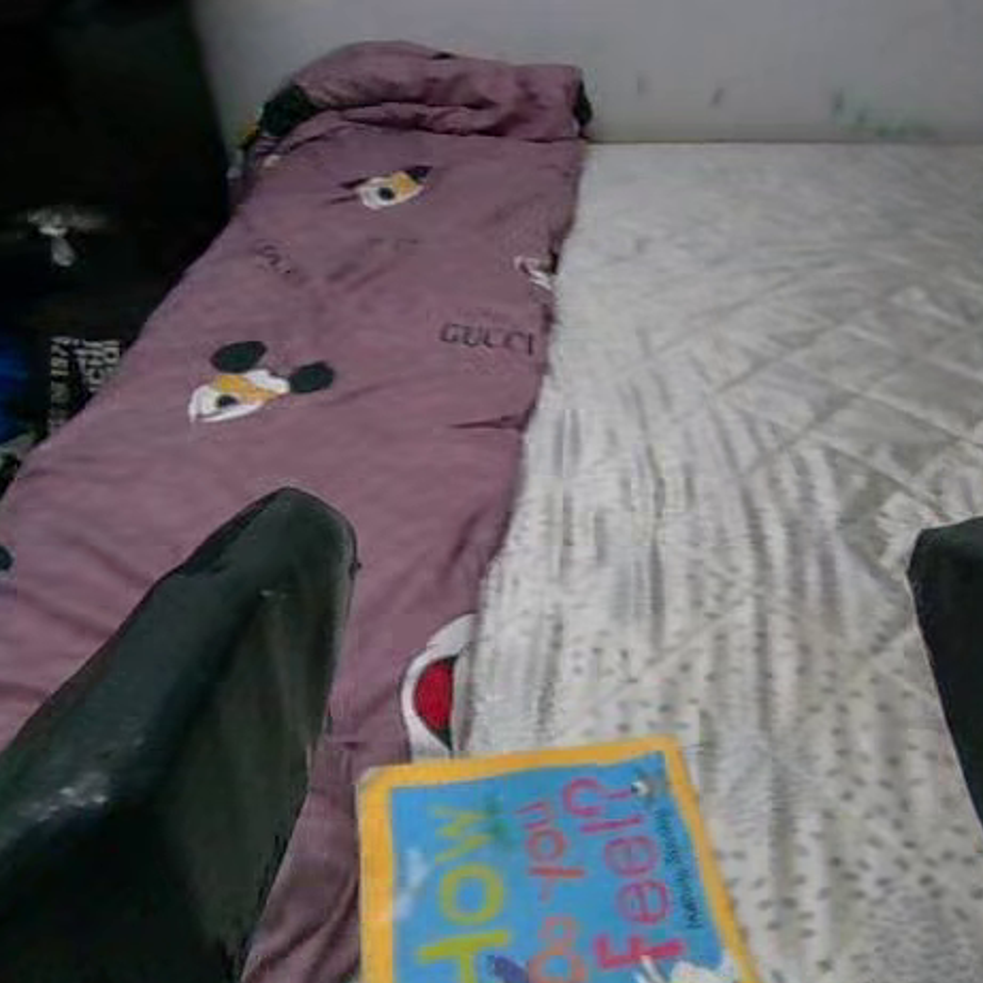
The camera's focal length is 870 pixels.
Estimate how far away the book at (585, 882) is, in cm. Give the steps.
Actual size ≈ 18.7 cm
Opposite edges: (368, 885), (722, 881)
Apparent size = sqrt((722 - 368)^2 + (885 - 881)^2) = 354 px
Depth = focal length * actual size / apparent size = 870 * 18.7 / 354 = 46.0 cm
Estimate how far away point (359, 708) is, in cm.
52.8
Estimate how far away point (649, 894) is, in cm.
45.7
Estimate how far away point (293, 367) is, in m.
0.85
